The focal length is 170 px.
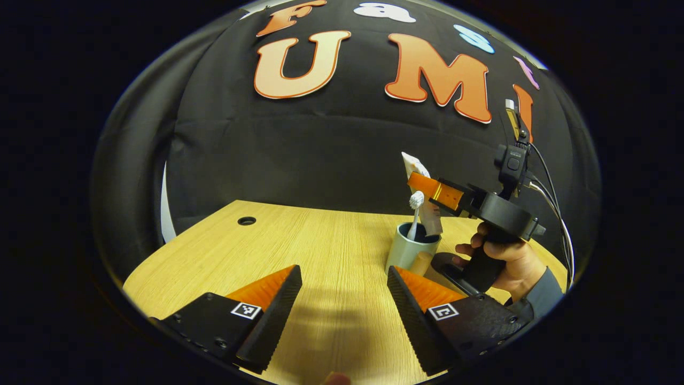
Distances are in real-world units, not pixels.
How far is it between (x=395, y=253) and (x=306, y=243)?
8.19 inches

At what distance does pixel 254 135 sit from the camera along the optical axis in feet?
1.480

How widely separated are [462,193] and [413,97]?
0.383m

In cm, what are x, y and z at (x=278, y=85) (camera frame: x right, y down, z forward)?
(-18.4, -36.6, 37.8)

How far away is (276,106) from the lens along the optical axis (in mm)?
410

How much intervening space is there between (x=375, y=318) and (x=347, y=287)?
0.085 meters

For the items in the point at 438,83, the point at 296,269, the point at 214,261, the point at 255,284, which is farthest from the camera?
the point at 438,83

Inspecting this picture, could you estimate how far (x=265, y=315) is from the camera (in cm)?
6.5

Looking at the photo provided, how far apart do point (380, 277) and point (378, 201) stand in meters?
0.295

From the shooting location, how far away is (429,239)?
255 millimetres

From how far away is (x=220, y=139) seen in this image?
1.491ft

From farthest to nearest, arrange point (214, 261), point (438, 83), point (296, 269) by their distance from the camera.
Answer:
point (438, 83), point (214, 261), point (296, 269)

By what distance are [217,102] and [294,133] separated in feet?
1.154

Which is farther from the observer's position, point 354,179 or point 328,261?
point 354,179

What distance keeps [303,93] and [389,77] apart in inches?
9.72

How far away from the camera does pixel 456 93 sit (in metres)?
0.337

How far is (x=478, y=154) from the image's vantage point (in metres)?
0.431

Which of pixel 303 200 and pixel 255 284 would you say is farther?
pixel 303 200

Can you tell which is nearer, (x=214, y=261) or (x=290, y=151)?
(x=214, y=261)

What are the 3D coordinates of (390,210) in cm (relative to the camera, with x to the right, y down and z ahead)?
(16.3, 5.5, 54.5)

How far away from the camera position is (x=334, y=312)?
0.663 feet

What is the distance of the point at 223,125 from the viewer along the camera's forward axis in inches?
17.10

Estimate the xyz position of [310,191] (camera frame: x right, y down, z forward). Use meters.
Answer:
(-0.097, -0.016, 0.529)
